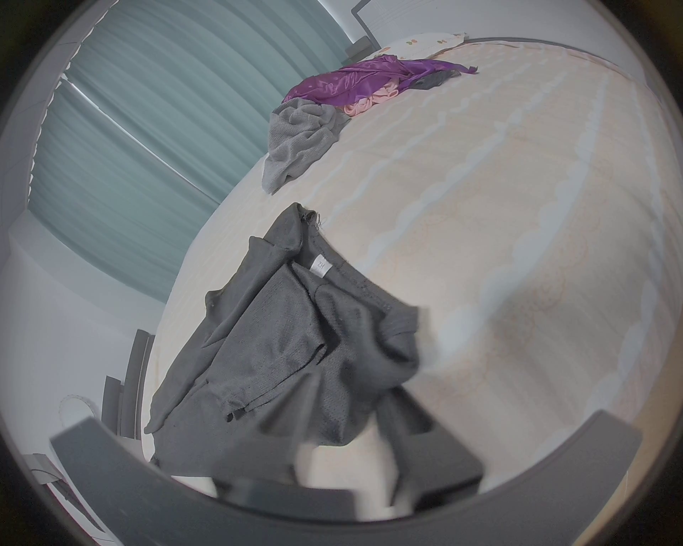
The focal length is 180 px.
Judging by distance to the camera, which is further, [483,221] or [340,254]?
[340,254]

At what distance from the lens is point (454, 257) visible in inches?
3.75

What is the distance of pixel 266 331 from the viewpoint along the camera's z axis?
170mm

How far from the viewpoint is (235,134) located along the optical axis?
1.07 m

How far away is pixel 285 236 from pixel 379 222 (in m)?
0.12

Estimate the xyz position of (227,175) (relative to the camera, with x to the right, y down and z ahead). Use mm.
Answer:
(-926, -797, 1241)

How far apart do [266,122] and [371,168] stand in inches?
58.44

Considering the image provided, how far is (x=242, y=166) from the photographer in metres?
1.24

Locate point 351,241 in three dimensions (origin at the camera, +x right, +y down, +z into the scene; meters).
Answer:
(0.009, -0.026, 0.151)

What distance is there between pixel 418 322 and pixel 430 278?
26 millimetres

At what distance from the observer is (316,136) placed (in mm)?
277

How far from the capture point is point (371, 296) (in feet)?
0.40

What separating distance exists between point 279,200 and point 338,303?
24.6 cm

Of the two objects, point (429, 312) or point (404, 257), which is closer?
point (429, 312)

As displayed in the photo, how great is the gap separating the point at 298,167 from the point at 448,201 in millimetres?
277

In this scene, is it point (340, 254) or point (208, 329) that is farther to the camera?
point (208, 329)

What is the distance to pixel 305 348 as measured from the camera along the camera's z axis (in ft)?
0.44

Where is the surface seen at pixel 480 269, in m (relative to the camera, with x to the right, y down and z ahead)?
(0.074, -0.002, 0.083)

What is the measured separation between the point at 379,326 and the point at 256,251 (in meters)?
0.22

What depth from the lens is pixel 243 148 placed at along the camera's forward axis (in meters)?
1.16

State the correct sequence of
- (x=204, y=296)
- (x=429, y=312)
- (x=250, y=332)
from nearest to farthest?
(x=429, y=312) → (x=250, y=332) → (x=204, y=296)

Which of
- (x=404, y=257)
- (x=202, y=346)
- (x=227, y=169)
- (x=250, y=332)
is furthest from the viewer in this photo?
(x=227, y=169)

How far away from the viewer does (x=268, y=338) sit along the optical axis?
0.537 ft
